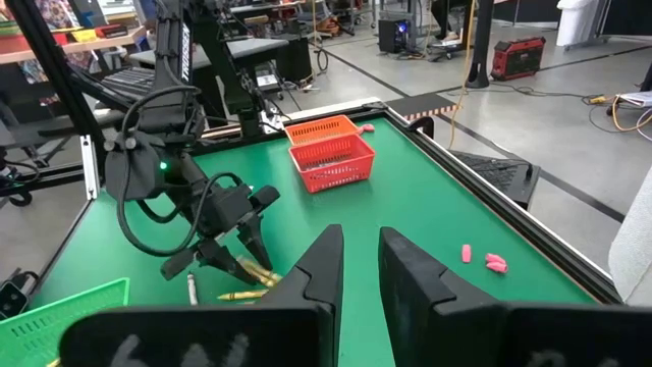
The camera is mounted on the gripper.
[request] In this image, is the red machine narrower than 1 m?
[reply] Yes
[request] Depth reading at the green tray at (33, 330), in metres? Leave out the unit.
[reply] 0.40
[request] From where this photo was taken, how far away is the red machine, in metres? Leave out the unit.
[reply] 3.36
